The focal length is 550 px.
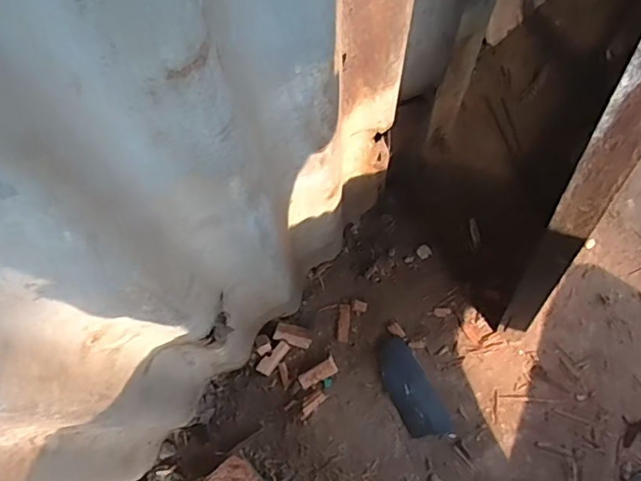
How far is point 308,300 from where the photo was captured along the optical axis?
613mm

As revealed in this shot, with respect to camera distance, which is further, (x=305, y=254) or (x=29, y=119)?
(x=305, y=254)

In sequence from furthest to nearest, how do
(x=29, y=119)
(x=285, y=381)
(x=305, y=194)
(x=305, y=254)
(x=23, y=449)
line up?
(x=285, y=381)
(x=305, y=254)
(x=305, y=194)
(x=23, y=449)
(x=29, y=119)

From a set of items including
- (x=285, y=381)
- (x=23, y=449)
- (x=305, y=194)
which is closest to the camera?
(x=23, y=449)

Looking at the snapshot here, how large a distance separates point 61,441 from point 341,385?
292 millimetres

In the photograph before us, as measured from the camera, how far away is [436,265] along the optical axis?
62.8 cm

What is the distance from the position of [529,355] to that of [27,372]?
50.8 centimetres

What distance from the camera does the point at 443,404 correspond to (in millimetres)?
571

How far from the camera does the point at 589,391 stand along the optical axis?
57.8cm

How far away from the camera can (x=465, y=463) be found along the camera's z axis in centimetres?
55.0

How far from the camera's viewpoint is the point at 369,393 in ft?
1.875

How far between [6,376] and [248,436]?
37.1 centimetres

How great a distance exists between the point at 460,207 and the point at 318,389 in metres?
0.275

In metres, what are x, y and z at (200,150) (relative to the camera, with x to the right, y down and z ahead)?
(-0.053, -0.040, 0.244)

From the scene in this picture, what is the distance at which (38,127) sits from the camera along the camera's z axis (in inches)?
6.54

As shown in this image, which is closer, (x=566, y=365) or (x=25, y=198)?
(x=25, y=198)

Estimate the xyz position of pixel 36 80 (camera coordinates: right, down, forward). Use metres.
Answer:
(-0.084, -0.047, 0.163)

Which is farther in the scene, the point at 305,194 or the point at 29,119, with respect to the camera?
the point at 305,194

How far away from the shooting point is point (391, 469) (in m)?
0.548

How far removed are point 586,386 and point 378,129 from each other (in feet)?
1.191

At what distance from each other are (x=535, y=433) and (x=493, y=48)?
0.495m

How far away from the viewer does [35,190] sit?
0.171 meters

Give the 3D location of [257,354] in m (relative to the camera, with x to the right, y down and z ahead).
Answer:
(-0.068, 0.125, 0.589)
